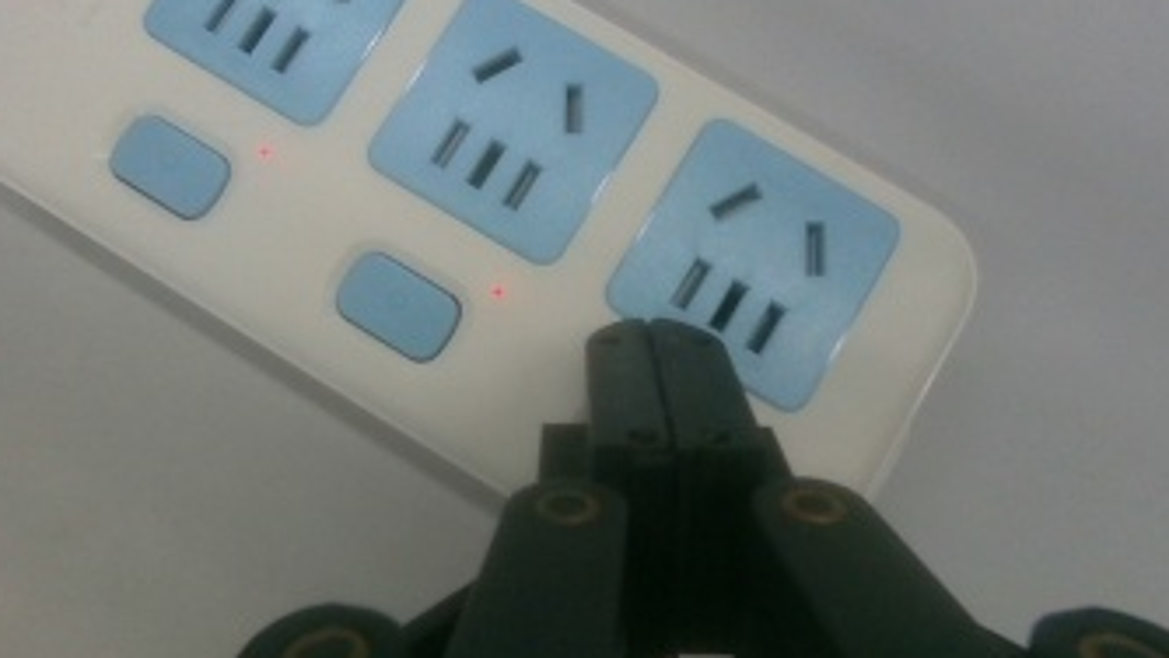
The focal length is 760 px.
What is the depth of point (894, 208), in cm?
11.5
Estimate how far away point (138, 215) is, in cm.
11.5
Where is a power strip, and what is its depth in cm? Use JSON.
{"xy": [407, 166], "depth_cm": 11.5}
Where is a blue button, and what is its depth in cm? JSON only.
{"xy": [393, 302], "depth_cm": 11.3}
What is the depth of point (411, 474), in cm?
14.0
